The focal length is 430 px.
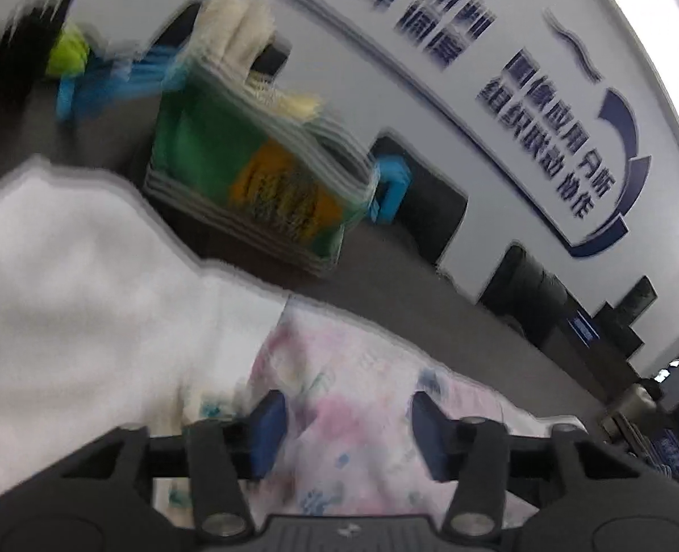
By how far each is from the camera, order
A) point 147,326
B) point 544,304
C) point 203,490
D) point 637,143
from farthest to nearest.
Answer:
point 637,143, point 544,304, point 147,326, point 203,490

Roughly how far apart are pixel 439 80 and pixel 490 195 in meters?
0.910

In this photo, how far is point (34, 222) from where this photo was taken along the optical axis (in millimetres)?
187

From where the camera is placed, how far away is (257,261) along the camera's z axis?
0.478 meters

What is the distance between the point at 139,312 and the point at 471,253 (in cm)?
302.6

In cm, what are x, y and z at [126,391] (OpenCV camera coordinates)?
(-12.0, 6.3, 20.9)

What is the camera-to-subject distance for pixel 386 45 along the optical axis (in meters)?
2.196

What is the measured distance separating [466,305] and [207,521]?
102.1cm

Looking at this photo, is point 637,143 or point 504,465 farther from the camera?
point 637,143

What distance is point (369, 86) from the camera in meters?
2.326

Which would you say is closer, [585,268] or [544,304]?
[544,304]

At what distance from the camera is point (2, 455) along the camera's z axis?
0.414 ft

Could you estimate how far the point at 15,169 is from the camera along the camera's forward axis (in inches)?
11.53

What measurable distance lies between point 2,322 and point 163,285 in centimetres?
13.9

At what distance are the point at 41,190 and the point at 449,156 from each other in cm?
268.8

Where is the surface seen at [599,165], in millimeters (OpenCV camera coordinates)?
(2013, -893, 2761)

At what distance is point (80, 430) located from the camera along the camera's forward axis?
0.168m

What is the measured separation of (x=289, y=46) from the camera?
212.7 centimetres

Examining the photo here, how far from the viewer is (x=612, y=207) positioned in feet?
9.775

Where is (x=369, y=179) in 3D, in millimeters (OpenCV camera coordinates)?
(35, -116, 502)

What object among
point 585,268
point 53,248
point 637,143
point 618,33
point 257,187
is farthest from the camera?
point 585,268

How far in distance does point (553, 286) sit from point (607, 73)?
6.135 ft

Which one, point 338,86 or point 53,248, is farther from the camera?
point 338,86
